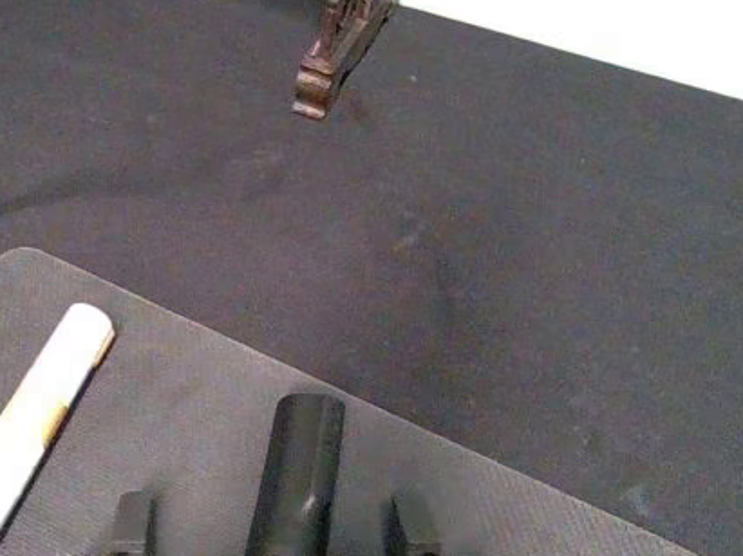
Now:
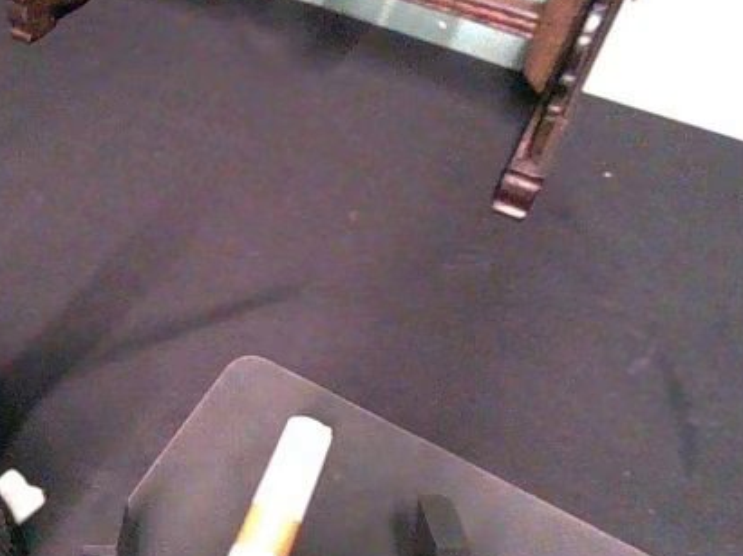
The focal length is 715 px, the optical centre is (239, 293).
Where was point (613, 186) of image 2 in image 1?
[413, 88]
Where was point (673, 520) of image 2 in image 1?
[422, 381]
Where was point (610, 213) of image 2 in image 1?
[407, 113]
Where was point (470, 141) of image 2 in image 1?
[281, 51]
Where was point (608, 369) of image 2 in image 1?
[381, 249]
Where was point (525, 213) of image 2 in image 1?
[324, 113]
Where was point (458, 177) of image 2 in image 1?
[263, 83]
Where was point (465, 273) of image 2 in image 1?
[255, 168]
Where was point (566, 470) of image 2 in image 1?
[325, 340]
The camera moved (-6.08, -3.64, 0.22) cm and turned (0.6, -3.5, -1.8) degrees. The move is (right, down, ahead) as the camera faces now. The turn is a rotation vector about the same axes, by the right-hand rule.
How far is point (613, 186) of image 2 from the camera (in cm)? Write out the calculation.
Match in image 1: (413, 88)
Lens distortion: small
Corrected for the turn = (413, 88) rotated by (-0.6, 3.5, 1.8) degrees = (466, 99)
Parallax in x = 466 − 613 = -147 px
Pixels from centre = 466 − 239 = 227 px
Depth = (focal length × move right − pixels from centre × move ahead) ÷ parallax = (715 × (-6.08) − 227 × 0.22) ÷ (-147) = (-4347.2 − 49.94) ÷ (-147) = -4397.14 ÷ (-147) = 29.9 cm
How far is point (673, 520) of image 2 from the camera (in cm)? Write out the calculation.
Match in image 1: (422, 381)
Lens distortion: small
Corrected for the turn = (422, 381) rotated by (-0.6, 3.5, 1.8) degrees = (467, 397)
Parallax in x = 467 − 673 = -206 px
Pixels from centre = 467 − 239 = 228 px
Depth = (focal length × move right − pixels from centre × move ahead) ÷ parallax = (715 × (-6.08) − 228 × 0.22) ÷ (-206) = (-4347.2 − 50.16) ÷ (-206) = -4397.36 ÷ (-206) = 21.3 cm
